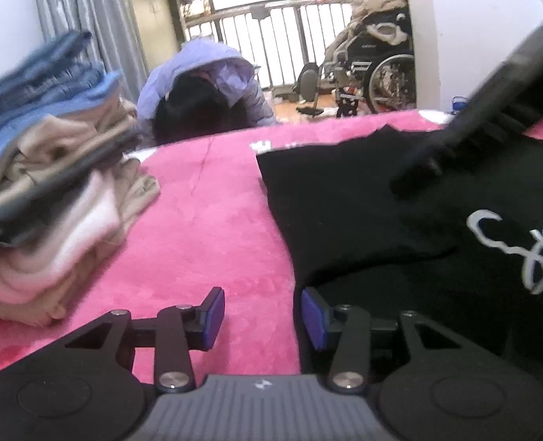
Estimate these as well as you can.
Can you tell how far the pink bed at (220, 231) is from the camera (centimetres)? 24.6
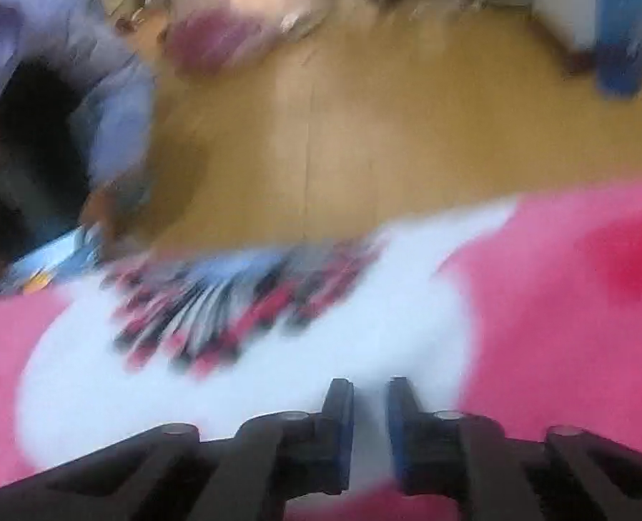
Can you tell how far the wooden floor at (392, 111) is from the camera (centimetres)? 112.1
